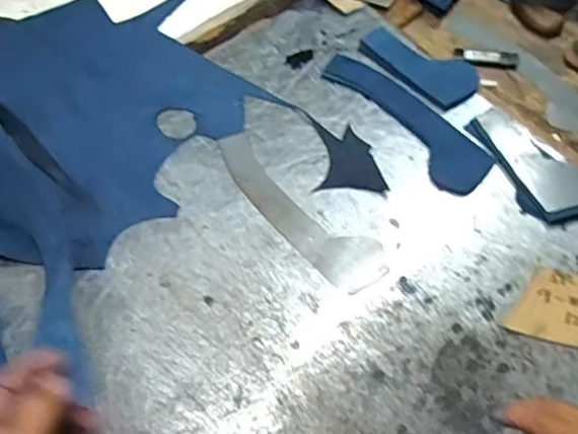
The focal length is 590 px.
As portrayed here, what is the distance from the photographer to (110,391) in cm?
52.4

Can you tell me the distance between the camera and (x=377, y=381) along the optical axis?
0.53 meters

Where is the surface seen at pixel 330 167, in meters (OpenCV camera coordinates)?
(0.045, -0.054, 0.644)

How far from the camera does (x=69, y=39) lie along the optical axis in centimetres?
72.0

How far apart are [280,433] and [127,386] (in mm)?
142

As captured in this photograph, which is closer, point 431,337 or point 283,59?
point 431,337

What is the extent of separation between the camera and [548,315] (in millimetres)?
551

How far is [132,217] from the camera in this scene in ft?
2.01

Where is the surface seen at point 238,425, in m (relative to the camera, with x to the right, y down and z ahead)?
(-0.043, 0.179, 0.507)

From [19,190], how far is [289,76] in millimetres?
335

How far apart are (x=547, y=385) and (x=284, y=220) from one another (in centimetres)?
28.7

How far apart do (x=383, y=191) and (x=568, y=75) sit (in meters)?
0.31

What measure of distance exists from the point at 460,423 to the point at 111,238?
37.3cm

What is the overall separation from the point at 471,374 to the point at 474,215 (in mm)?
168

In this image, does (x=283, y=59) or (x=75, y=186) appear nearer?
(x=75, y=186)

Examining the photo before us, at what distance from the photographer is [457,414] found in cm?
50.9

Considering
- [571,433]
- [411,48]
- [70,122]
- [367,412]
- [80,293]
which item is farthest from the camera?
[411,48]

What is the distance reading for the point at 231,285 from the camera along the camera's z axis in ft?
1.87

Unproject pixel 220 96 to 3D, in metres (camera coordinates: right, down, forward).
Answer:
(-0.080, -0.141, 0.695)

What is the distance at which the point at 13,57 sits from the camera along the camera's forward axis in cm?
69.5

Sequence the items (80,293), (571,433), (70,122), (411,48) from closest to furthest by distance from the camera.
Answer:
(571,433)
(80,293)
(70,122)
(411,48)

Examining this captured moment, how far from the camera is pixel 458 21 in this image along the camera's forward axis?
783 mm

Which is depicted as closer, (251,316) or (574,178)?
(251,316)
